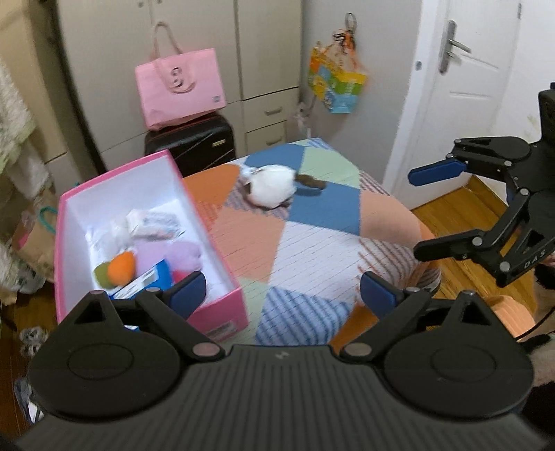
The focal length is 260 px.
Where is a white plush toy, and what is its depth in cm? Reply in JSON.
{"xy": [269, 185], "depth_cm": 41.2}
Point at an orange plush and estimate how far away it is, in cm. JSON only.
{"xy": [122, 265], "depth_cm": 29.9}
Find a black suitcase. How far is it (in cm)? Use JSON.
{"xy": [199, 144], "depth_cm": 91.2}
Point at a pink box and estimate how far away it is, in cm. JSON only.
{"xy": [149, 182], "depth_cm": 40.0}
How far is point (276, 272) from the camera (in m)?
0.362
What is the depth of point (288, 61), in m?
1.128
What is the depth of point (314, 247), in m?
0.392
